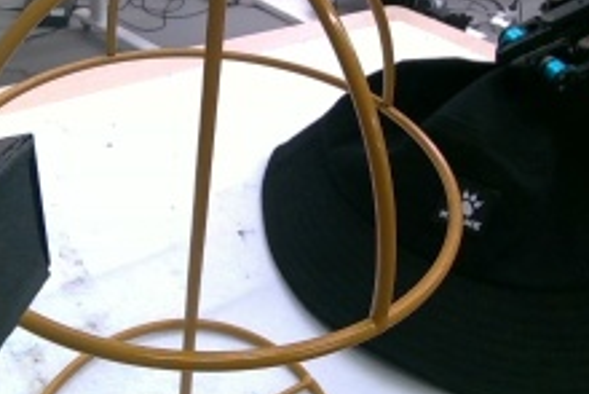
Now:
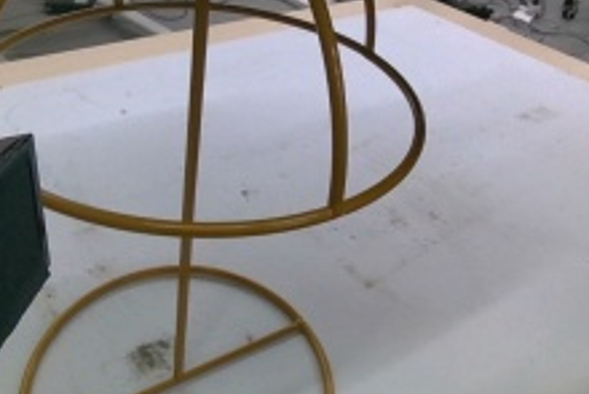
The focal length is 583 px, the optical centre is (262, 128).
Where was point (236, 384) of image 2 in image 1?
out of view
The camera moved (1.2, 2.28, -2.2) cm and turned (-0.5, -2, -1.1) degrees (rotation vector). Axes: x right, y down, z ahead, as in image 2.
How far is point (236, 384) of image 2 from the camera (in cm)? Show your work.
Match in image 1: out of view, so can't triangulate
Depth by eye ≈ 31.0 cm
